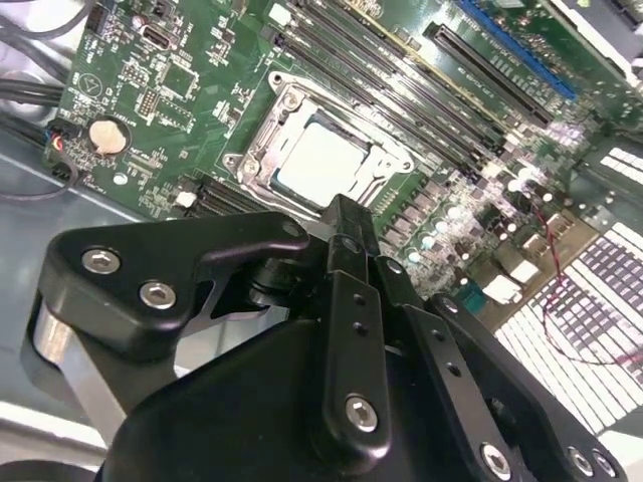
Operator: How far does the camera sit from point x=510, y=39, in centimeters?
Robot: Close to 21.0cm.
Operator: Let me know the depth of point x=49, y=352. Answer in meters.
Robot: 0.073m, roughly.
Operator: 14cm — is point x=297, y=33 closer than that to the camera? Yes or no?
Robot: no
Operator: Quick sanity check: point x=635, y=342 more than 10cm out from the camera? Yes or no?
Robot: yes
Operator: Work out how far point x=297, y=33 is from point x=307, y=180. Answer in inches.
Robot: Roughly 3.2in in a straight line.
